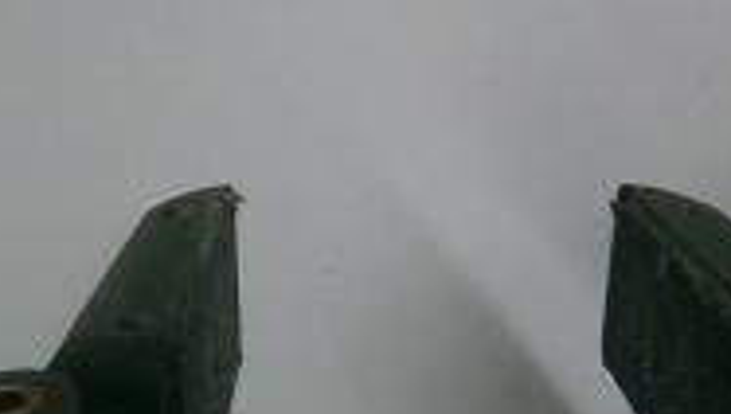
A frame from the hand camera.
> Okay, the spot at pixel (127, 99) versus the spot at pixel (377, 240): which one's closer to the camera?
spot at pixel (377, 240)
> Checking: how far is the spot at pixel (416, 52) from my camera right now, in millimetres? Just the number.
175
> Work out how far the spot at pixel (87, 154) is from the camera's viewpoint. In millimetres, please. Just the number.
175
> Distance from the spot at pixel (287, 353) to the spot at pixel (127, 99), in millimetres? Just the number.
72
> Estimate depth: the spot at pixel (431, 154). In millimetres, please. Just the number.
161
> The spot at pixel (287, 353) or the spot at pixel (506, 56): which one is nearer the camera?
spot at pixel (287, 353)
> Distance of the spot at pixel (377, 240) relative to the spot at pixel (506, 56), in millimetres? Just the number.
48
